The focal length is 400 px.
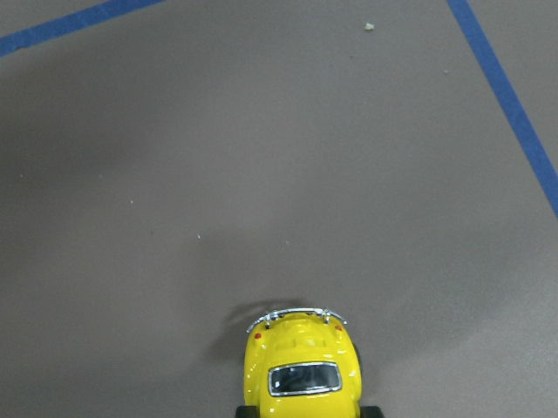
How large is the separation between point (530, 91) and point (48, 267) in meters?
0.247

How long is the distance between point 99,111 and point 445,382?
0.671ft

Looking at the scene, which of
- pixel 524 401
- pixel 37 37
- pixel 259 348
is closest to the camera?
pixel 259 348

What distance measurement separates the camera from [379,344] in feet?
0.596

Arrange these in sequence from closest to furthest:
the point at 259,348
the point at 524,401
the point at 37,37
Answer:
the point at 259,348 → the point at 524,401 → the point at 37,37

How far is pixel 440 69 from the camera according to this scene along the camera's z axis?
0.204 m

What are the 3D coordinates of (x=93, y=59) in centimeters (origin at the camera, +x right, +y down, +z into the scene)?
(-9.2, -7.5, 20.0)

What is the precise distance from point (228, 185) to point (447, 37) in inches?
5.31

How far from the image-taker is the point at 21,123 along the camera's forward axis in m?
0.194

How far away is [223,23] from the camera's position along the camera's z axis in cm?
20.5

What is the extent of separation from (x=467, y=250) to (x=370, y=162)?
61mm

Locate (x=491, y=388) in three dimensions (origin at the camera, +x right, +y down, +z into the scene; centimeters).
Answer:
(9.5, 8.0, 18.0)

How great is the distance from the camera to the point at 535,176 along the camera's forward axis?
0.196 metres

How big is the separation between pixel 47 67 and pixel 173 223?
0.101 metres

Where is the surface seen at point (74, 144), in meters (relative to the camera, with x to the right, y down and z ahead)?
(-0.098, -0.032, 0.193)

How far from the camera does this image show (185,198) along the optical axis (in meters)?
0.190

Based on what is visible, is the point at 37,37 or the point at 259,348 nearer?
the point at 259,348

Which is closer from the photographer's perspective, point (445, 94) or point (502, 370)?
point (502, 370)

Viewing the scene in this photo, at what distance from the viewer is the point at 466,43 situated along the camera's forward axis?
0.206 m

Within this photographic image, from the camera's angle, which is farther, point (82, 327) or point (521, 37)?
point (521, 37)

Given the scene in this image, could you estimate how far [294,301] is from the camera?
184mm

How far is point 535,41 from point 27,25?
259 mm

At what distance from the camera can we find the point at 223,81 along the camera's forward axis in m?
0.200
